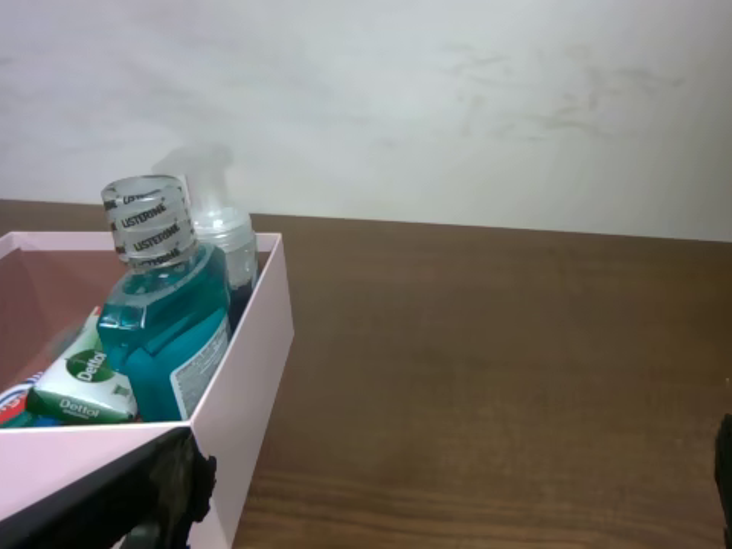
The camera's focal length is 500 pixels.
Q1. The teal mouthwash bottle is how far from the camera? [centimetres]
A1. 21.9 cm

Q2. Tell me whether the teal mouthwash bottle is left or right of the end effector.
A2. left

